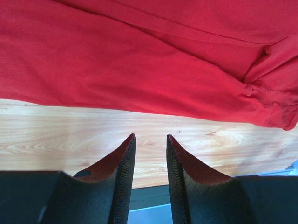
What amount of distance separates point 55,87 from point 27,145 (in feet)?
0.39

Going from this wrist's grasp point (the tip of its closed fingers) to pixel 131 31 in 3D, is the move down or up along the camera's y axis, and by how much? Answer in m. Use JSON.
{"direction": "up", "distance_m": 0.112}

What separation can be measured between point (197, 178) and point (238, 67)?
0.859ft

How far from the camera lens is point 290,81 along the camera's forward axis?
0.33 m

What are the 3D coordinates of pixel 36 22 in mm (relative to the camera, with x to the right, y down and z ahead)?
(-110, -87, 171)

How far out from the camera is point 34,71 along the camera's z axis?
0.655ft

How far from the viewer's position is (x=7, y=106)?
22.1 cm

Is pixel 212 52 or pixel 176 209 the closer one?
pixel 176 209

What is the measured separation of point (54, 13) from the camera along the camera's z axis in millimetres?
169

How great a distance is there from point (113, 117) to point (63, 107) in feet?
0.24

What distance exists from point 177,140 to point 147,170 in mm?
112

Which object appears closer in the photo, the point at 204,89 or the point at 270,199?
the point at 270,199

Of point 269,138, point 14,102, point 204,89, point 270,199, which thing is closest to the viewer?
point 270,199

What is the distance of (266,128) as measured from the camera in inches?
17.58

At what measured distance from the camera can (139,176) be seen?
42.8cm

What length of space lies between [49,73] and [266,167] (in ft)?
2.37

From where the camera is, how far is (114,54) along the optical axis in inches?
8.37

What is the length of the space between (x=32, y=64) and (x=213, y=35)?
0.22m

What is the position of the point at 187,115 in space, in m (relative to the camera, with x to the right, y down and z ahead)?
(0.061, 0.003, 0.309)

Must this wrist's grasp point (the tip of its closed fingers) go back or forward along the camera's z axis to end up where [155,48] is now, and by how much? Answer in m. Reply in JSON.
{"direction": "forward", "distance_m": 0.072}

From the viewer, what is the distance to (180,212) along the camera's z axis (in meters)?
0.07

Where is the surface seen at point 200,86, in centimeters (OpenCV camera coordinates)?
(7.5, -4.2, 28.3)

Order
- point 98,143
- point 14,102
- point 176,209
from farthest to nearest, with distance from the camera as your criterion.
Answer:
1. point 98,143
2. point 14,102
3. point 176,209

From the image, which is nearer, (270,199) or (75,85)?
(270,199)

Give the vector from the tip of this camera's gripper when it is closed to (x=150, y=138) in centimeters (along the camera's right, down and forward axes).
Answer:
(-0.1, 2.7, 19.5)

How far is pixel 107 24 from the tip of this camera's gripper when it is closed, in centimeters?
12.9

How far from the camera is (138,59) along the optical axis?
8.88 inches
